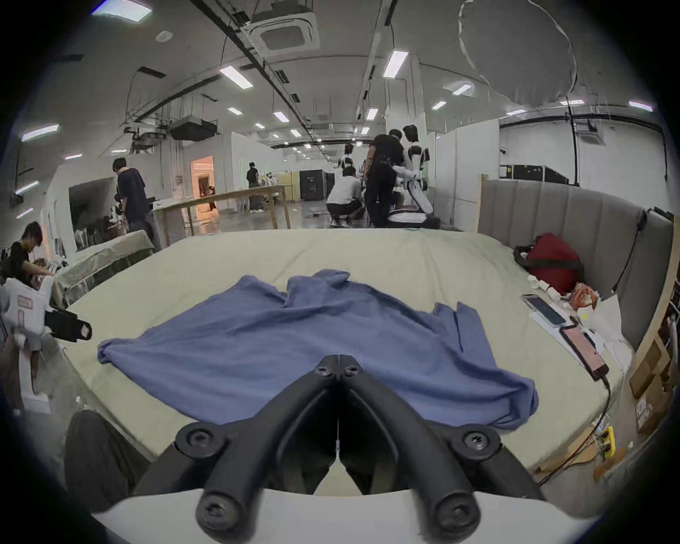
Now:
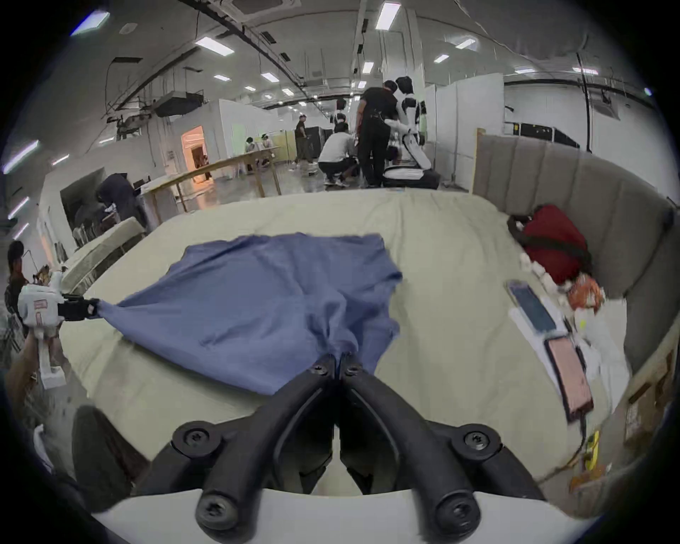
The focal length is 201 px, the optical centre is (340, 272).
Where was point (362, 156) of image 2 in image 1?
[369, 199]
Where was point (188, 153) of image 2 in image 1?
[195, 181]
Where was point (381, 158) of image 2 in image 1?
[387, 202]
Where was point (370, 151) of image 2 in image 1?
[376, 195]
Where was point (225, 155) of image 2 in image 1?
[232, 188]
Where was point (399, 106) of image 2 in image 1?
[405, 153]
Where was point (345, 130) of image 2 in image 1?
[353, 174]
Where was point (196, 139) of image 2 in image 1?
[204, 168]
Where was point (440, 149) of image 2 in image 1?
[439, 195]
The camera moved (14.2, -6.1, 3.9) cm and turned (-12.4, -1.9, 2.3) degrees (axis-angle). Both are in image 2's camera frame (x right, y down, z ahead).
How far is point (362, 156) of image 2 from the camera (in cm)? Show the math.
Same point in image 1: (369, 199)
Lens distortion: too large to triangulate
Depth: about 222.4 cm
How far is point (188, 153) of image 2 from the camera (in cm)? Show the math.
Same point in image 1: (195, 181)
Lens distortion: too large to triangulate
Depth: about 505.7 cm
